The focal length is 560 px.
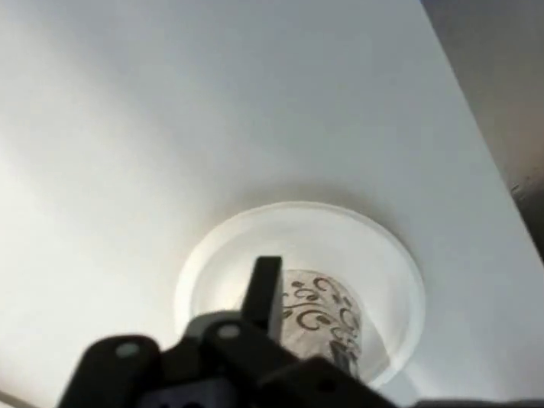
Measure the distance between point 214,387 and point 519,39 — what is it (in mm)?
458

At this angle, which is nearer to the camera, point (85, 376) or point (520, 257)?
point (85, 376)

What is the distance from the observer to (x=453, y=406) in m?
0.095

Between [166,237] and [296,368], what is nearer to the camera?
[296,368]

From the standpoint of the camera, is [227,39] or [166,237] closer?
[227,39]

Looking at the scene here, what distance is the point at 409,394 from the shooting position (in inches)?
15.10

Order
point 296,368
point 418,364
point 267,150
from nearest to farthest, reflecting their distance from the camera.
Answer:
1. point 296,368
2. point 267,150
3. point 418,364

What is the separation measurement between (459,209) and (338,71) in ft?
0.354

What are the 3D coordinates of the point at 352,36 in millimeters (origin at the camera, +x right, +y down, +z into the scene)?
(41, -85, 284)

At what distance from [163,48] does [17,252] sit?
153mm

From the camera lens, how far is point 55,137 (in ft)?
1.034

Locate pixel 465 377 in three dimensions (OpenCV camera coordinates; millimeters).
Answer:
(135, 121, 376)

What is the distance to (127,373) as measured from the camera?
103mm

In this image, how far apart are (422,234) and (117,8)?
0.205m

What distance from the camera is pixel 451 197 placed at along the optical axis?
12.47 inches

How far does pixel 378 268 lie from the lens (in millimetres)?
338

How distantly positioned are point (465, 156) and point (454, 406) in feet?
0.771

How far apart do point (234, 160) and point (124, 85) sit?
2.67 inches

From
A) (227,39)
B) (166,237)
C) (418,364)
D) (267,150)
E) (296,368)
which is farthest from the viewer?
(418,364)

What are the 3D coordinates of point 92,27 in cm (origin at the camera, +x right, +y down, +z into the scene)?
(-8.8, -8.7, 29.0)

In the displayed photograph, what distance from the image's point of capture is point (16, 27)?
11.48 inches

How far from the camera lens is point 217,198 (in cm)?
32.5

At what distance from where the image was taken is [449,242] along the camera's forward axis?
330 millimetres
